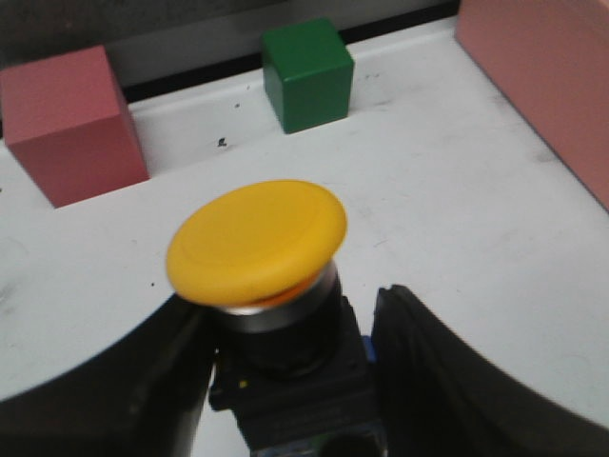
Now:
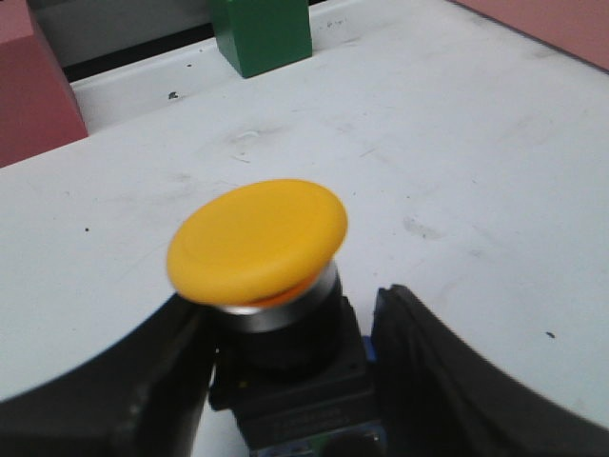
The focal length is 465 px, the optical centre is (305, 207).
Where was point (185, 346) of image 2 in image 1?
on the gripper
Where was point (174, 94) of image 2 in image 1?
[223, 141]
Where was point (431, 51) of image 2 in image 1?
[451, 133]
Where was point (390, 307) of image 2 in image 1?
on the gripper
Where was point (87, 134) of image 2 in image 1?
[148, 177]
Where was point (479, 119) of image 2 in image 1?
[475, 224]
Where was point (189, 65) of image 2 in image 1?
[238, 105]
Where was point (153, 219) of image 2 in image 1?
hidden
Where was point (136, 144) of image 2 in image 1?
[191, 195]
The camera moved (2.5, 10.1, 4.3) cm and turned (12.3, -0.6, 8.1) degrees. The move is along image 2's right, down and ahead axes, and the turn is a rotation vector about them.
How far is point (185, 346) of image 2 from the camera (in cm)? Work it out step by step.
In image 1: it moves with the camera, so can't triangulate
Depth by eye ~ 9.1 cm
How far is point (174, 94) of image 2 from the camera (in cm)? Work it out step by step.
In image 1: (223, 141)
Lens distortion: small
With the camera's turn undone = (223, 141) rotated by (-12.3, 0.6, -8.1) degrees = (227, 253)
Parallax in y = 253 - 94 = 159 px
Pixels from centre = 253 - 207 = 46 px
Depth = (focal length * move down - pixels from centre * move ahead) / parallax = (465 * 10.1 - 46 * 4.3) / 159 = (4696.5 - 197.8) / 159 = 4498.7 / 159 = 28.3 cm
